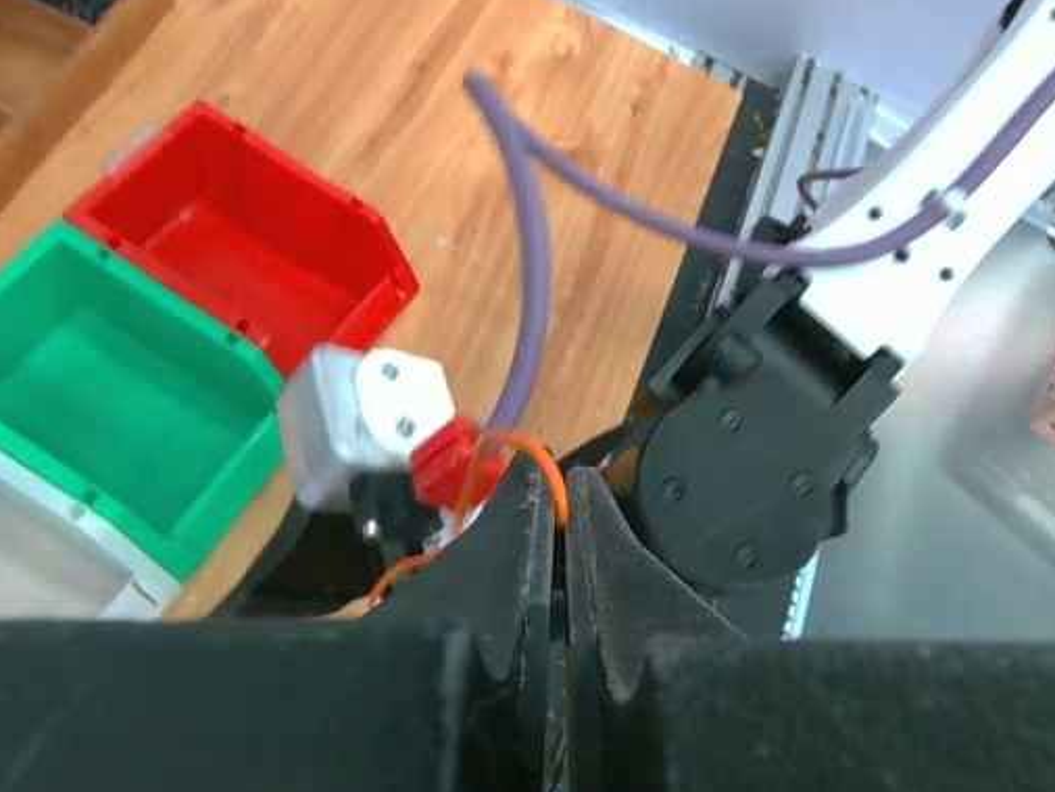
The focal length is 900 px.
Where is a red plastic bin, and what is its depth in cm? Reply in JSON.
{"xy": [242, 230], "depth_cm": 62.8}
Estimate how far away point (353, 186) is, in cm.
67.0
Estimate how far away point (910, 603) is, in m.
0.650
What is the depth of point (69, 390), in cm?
54.9
